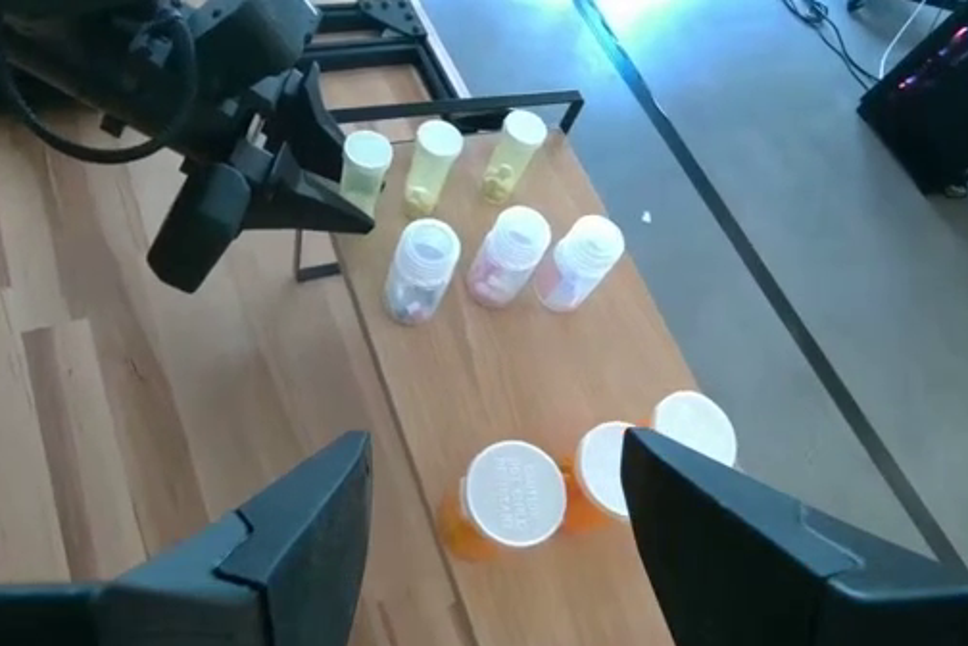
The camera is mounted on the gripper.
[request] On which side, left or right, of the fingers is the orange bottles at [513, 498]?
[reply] right
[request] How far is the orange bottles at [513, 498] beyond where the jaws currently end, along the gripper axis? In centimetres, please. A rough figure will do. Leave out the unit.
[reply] 13
